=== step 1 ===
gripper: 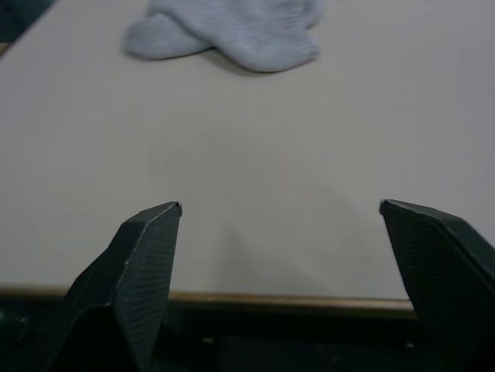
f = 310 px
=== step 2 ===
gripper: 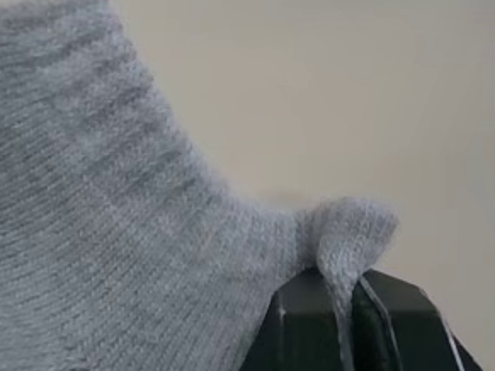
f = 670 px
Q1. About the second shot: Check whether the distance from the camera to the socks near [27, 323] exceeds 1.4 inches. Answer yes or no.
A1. yes

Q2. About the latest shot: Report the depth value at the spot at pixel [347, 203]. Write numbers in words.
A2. four inches

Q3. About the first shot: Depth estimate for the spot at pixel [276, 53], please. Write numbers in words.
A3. nine inches

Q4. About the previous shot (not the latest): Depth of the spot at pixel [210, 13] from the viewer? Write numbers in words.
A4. ten inches

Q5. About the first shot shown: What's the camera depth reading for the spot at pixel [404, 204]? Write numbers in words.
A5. four inches

